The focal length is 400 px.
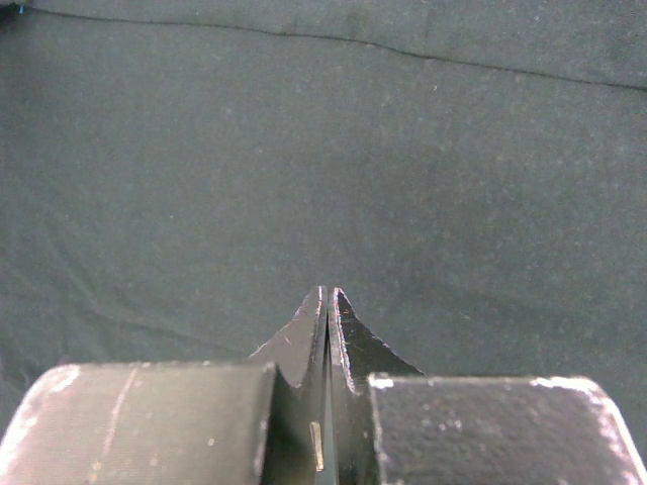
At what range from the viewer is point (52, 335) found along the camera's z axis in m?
0.31

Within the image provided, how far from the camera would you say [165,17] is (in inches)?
9.36

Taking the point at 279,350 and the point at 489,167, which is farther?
the point at 489,167

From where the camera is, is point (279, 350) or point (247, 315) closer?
point (279, 350)

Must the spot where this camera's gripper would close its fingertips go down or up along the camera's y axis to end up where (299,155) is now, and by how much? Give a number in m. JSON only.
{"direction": "up", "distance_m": 0.070}

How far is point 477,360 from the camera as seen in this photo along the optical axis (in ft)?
0.68

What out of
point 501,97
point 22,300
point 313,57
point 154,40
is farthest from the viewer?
point 22,300

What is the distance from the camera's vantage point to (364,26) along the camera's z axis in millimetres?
200

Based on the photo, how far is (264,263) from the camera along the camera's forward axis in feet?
0.79

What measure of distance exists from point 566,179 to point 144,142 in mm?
246

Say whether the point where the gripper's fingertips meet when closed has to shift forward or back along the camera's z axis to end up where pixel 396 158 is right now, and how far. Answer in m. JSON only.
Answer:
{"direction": "forward", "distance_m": 0.056}

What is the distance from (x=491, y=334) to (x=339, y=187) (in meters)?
0.11

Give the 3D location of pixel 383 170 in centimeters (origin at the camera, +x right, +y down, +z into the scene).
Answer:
(2.7, -4.1, 20.8)

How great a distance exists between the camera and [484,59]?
18.4 centimetres

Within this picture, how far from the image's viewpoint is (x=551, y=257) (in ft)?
0.61

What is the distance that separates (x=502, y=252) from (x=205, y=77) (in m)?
0.19

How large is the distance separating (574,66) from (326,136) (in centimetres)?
12.0

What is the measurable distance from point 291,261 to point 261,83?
0.337 feet

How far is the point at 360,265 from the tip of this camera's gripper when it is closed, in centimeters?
7.4

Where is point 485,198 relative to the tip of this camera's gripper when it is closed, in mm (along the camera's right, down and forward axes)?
(77, -42, 44)

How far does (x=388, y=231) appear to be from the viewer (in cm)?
21.2

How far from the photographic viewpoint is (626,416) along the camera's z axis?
18.6 centimetres

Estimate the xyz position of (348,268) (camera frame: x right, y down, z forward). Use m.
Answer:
(0.009, 0.011, 0.223)

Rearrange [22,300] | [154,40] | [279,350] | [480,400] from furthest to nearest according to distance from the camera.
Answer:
[22,300] > [154,40] > [279,350] > [480,400]

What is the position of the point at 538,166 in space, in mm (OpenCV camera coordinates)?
(96, -38, 183)

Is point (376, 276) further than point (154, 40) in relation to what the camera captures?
No

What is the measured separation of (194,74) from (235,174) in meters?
0.07
